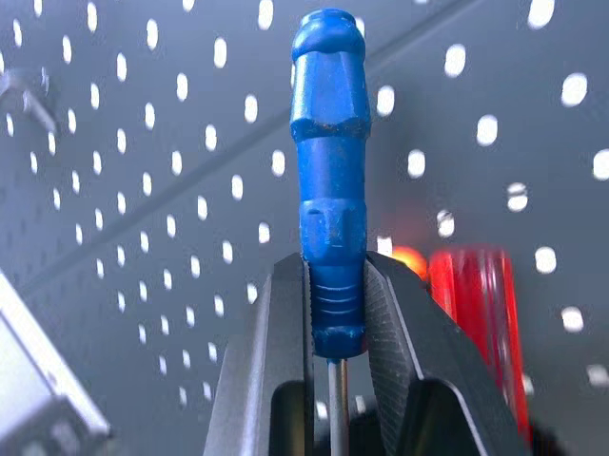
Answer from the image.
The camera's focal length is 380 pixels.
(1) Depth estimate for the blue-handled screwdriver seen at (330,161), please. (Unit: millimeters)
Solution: Looks like 91 millimeters.
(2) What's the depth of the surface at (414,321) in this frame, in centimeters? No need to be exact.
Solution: It's 7 centimeters away.
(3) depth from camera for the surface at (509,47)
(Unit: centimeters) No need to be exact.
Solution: Roughly 12 centimeters from the viewpoint.
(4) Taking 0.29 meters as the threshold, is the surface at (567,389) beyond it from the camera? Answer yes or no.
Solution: no
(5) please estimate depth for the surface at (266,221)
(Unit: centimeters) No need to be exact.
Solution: Its depth is about 17 centimeters.
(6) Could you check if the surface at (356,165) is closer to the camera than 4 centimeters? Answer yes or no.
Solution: no
